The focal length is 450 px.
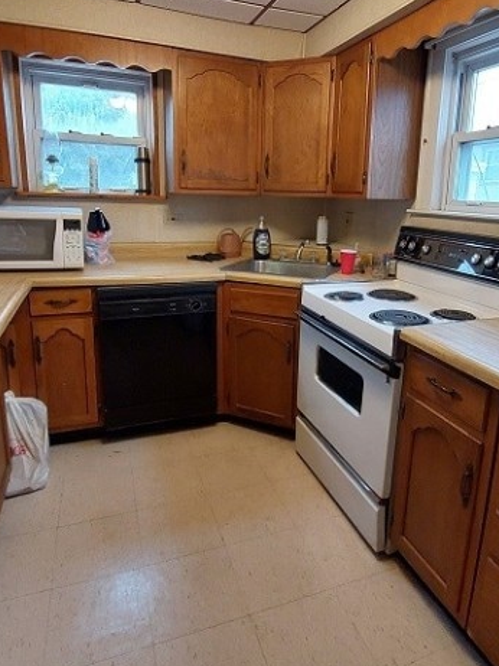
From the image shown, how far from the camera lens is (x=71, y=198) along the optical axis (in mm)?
2651

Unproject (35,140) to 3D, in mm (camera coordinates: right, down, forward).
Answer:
(-1259, -1155, 2573)

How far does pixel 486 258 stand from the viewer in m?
1.76

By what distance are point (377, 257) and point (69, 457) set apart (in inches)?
77.5

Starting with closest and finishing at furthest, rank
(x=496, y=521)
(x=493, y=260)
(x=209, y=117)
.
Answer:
(x=496, y=521) → (x=493, y=260) → (x=209, y=117)

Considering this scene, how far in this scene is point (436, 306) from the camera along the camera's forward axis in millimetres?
1848

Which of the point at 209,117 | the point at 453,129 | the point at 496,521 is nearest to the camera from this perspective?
the point at 496,521

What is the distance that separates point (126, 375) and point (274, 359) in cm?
78

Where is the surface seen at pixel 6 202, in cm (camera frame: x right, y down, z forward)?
(-140, -78, 258)

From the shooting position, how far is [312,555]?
1.78 m

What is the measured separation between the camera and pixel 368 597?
5.30 ft

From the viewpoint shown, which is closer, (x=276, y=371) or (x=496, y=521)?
(x=496, y=521)

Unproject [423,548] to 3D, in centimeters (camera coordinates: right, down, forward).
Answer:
(58, 70, 156)

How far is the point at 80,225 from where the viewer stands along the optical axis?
2.31 metres

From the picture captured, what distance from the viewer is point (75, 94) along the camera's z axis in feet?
8.46

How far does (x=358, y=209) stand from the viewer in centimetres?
277

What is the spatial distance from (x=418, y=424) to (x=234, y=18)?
2384mm

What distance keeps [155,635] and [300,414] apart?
112 cm

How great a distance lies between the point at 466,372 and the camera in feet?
4.10

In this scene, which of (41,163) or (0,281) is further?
(41,163)

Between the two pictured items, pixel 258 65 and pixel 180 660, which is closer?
pixel 180 660

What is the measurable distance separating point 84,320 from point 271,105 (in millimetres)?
1636

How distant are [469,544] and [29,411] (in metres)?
1.80
